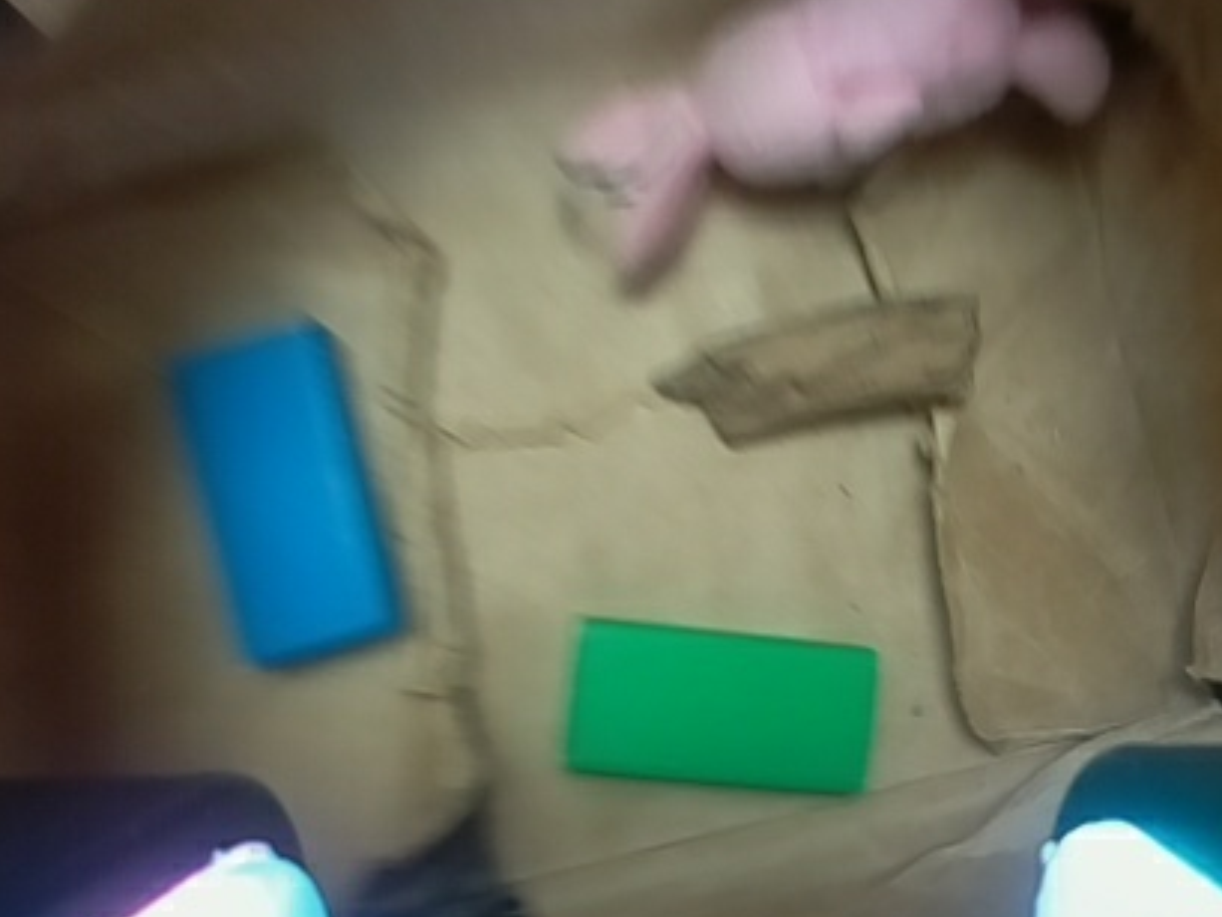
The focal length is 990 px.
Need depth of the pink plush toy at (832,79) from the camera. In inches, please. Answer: 7.0 in
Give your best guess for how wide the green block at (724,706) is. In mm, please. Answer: 31 mm
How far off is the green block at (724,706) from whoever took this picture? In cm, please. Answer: 19.5 cm
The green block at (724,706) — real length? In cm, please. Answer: 6.2 cm
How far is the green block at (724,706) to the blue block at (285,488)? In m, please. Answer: 0.095 m
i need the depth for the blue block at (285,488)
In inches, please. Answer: 7.3 in
